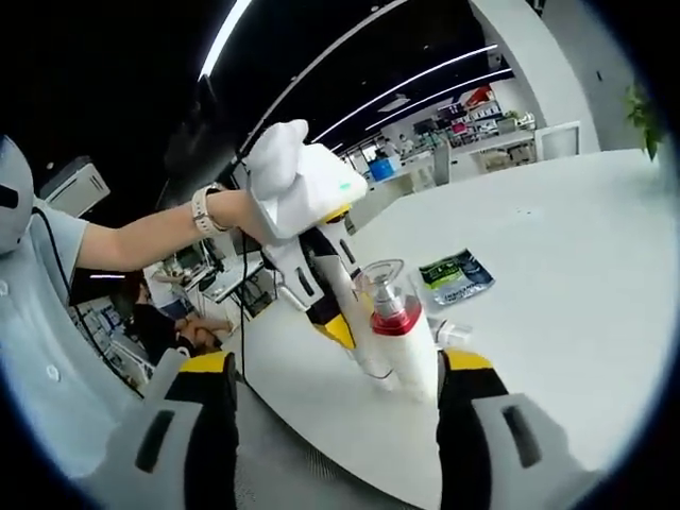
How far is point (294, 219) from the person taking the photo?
142 millimetres

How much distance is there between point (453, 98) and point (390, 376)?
20.978 feet

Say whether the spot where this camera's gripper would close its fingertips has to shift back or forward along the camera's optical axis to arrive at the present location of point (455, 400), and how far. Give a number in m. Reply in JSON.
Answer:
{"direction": "back", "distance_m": 0.069}

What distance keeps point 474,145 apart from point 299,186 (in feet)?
9.170

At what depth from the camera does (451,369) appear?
7.8 centimetres

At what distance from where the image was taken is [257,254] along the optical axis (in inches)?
31.17

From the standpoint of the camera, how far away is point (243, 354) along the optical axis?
468 mm

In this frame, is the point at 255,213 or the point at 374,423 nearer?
the point at 255,213

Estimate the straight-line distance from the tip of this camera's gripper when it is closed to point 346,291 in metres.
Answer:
0.071

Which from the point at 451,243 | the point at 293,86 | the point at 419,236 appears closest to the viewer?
the point at 451,243

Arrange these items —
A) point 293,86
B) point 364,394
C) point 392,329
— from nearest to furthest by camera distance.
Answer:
1. point 392,329
2. point 364,394
3. point 293,86

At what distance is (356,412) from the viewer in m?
0.222

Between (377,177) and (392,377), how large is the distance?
9.235ft

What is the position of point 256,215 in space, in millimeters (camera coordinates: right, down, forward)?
(-61, -30, 161)

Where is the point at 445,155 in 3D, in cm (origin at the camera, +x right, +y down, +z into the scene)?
(99.9, -89.9, 173.0)

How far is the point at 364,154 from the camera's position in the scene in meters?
5.161

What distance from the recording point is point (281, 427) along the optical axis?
0.784 feet

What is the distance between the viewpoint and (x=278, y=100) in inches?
109.54

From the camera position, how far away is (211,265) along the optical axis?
140.4 centimetres

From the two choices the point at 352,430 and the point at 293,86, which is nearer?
the point at 352,430

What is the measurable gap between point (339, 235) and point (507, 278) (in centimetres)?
28.4

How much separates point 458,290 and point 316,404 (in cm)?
28.2

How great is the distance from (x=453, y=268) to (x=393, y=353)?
0.283m

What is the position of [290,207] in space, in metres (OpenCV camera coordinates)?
(-0.029, -0.030, 0.139)

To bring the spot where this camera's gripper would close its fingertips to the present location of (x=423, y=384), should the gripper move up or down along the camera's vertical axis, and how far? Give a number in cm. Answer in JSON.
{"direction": "down", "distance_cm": 7.2}

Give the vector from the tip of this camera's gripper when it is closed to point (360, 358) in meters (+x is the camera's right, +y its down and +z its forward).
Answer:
(0.014, 0.055, 0.089)

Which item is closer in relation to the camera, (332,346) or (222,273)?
(332,346)
